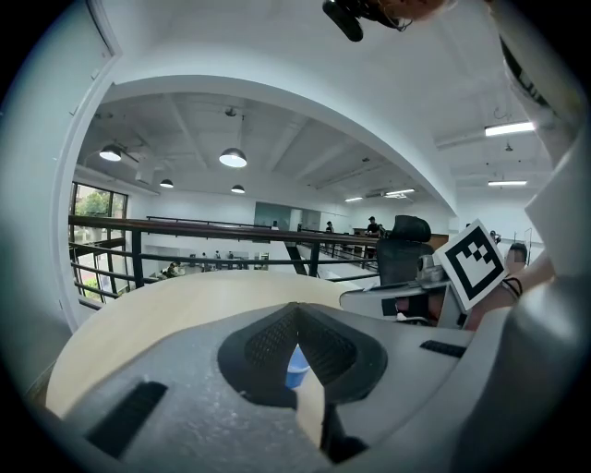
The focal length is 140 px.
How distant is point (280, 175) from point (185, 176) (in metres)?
4.444

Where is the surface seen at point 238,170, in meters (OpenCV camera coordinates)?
(-2.673, -3.022, 5.876)

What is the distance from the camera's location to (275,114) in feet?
8.893

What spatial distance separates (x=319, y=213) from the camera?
743.5 centimetres

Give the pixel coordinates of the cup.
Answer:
[296,367]

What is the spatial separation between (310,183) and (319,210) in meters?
1.571

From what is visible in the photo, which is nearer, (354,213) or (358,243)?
(358,243)

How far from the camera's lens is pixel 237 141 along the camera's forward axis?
12.296ft

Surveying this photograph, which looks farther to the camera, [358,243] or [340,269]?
[340,269]

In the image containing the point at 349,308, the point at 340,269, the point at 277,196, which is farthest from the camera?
the point at 277,196

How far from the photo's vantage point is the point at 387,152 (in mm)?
1543

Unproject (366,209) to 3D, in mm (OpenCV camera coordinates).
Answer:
(3836, -1436, 7126)

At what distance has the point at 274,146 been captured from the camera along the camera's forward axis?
4190mm

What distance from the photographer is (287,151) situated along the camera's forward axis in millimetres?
4470

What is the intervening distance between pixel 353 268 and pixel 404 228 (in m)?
3.717

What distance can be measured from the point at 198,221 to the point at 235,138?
4.057 metres

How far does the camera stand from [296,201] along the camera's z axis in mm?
7242

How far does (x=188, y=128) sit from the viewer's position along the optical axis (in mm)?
2746
